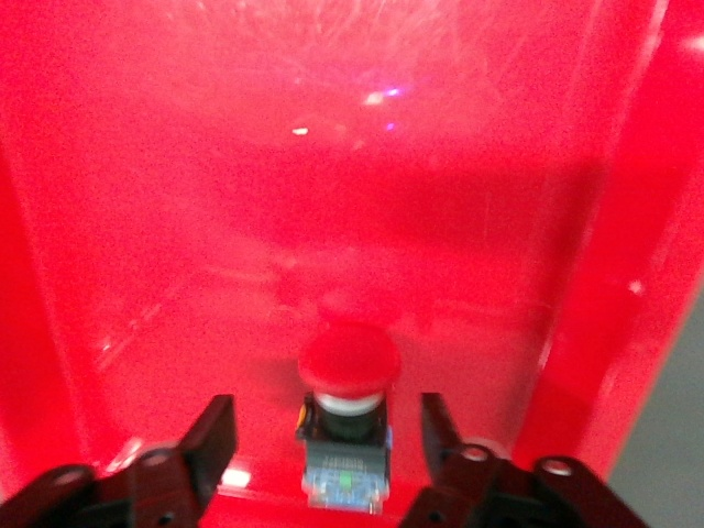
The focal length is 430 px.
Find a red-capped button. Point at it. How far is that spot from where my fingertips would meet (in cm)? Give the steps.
Where the fingertips would meet: pixel (328, 429), depth ≈ 16.4 cm
Red-capped button: pixel (353, 360), depth ≈ 16.2 cm
Forward = object depth - fingertip depth = 16.2 - 16.4 = -0.2 cm
Right of the fingertips ≈ 1.0 cm
Down from the fingertips ≈ -2.7 cm
Total distance = sqrt(forward^2 + right^2 + down^2) = sqrt((-0.2)^2 + 1.0^2 + (-2.7)^2) = 2.9 cm
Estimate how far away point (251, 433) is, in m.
0.211
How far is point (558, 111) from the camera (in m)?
0.135
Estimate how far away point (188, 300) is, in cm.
18.1
